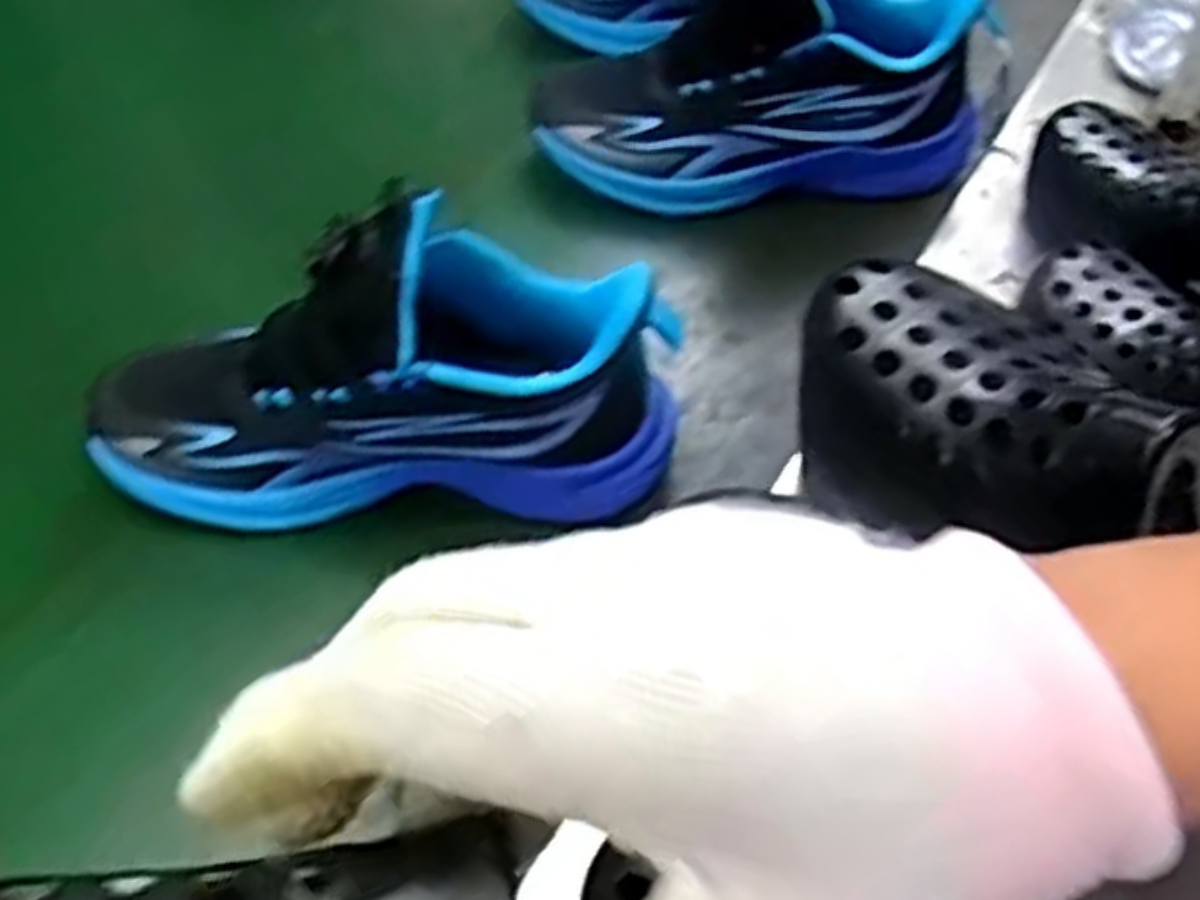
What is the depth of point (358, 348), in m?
0.471
